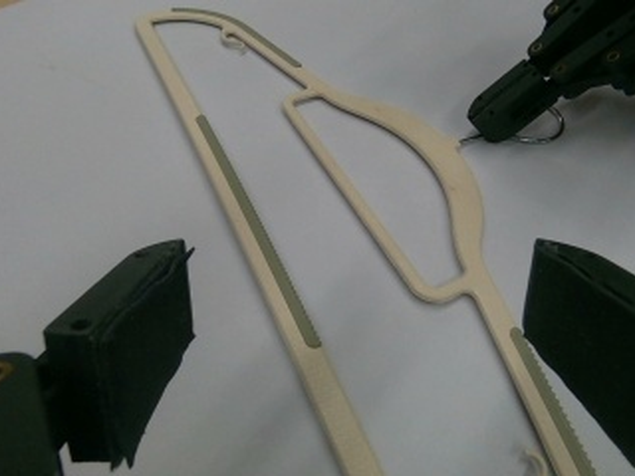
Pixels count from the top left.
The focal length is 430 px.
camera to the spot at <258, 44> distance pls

Approximately 29.4 centimeters.

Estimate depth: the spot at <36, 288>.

Approximately 18.2 centimeters.

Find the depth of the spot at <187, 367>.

Approximately 16.4 centimeters.

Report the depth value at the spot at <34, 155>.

Approximately 23.0 centimeters.

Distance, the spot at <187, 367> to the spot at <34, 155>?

Approximately 15.4 centimeters.

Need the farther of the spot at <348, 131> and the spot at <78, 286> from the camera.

The spot at <348, 131>.

